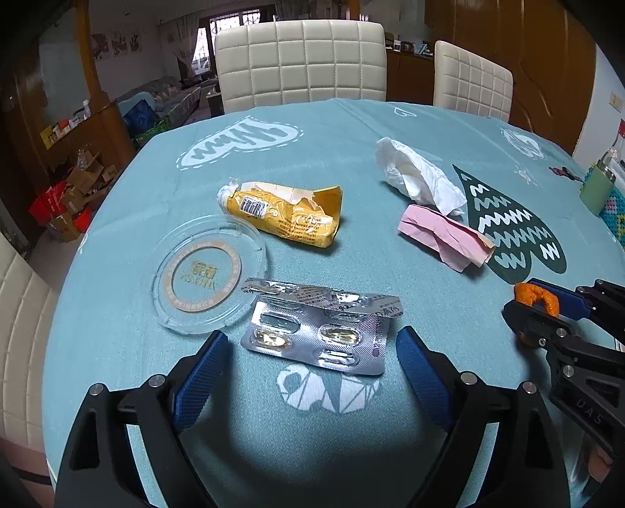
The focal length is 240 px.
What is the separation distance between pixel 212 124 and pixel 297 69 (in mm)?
248

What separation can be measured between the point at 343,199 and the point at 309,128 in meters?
0.164

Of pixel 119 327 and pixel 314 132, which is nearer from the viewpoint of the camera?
pixel 119 327

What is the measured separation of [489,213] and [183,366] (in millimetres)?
257

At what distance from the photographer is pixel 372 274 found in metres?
0.142

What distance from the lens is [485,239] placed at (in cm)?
12.3

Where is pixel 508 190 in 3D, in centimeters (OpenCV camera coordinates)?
(23.7, -9.1, 20.7)

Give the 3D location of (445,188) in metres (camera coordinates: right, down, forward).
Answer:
(0.095, -0.055, 0.146)

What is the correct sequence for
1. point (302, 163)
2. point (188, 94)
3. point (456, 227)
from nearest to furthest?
point (456, 227), point (302, 163), point (188, 94)

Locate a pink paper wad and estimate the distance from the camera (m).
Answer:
(441,234), 0.138 m

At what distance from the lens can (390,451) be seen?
3.24 inches

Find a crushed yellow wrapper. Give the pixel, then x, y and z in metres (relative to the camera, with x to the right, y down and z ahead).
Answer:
(289, 219), at (-0.015, -0.029, 0.150)

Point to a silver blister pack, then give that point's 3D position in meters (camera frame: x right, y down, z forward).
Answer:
(316, 332), at (0.002, 0.034, 0.120)

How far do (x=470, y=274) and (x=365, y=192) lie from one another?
107 millimetres

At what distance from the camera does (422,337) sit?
4.60 inches

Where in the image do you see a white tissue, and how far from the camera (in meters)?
[417, 176], 0.153 meters

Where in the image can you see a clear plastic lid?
(207, 273)

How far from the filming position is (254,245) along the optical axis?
0.159m

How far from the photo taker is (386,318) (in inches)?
4.79

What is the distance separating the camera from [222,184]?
20.7cm

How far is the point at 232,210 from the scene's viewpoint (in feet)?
0.518

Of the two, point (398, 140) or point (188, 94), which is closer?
point (398, 140)
